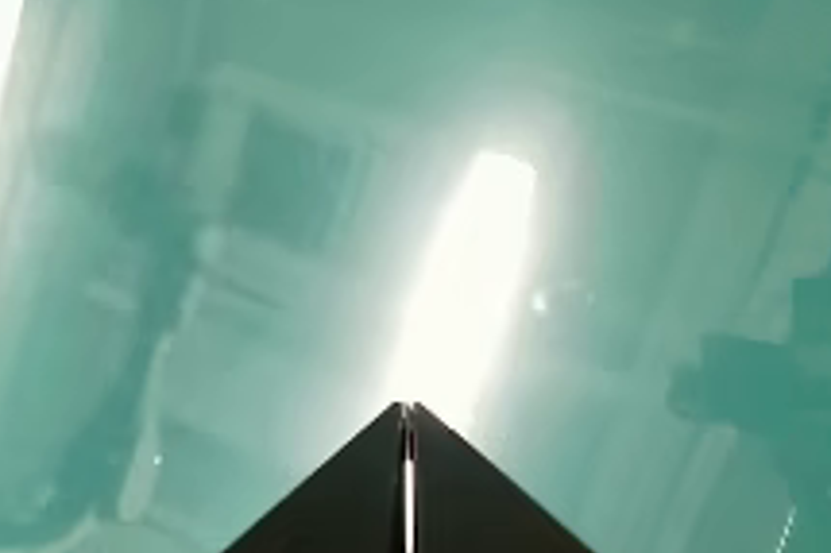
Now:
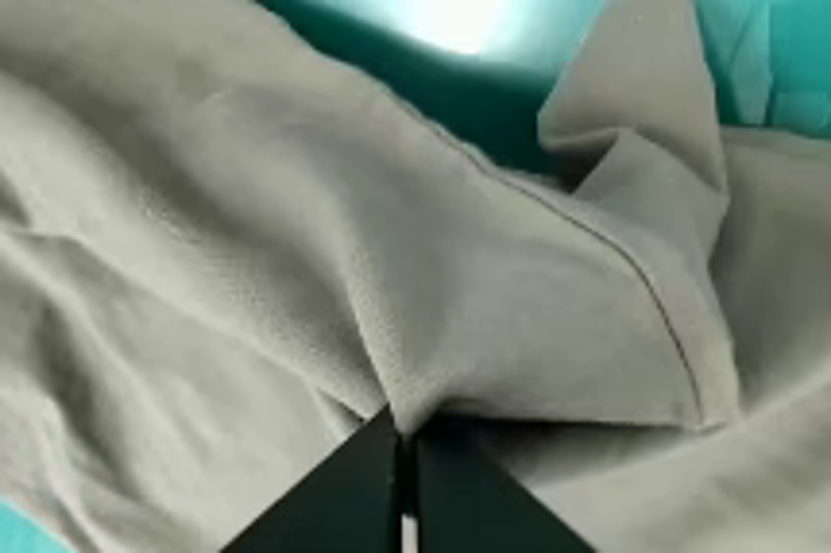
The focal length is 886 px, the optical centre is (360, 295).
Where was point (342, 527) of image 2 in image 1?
on the gripper
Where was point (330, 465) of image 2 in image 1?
on the gripper
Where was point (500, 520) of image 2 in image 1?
on the gripper
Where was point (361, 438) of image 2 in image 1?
on the gripper
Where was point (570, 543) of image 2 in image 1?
on the gripper
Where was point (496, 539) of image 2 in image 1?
on the gripper
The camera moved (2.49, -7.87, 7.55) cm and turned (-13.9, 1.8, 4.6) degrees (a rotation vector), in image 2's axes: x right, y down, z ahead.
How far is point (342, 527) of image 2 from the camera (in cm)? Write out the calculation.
Match in image 1: it moves with the camera, so can't triangulate
Estimated depth ≈ 11.5 cm
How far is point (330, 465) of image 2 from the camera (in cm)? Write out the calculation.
Match in image 1: it moves with the camera, so can't triangulate
Estimated depth ≈ 13.6 cm
